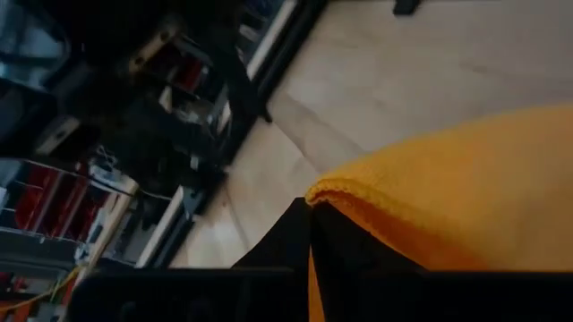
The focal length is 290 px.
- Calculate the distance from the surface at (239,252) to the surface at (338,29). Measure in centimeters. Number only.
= 33.6
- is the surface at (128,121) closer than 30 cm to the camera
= yes
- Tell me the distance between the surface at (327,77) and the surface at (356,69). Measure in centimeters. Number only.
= 5.3
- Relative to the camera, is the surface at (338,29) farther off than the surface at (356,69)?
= yes
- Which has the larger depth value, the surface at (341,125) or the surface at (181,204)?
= surface at (181,204)
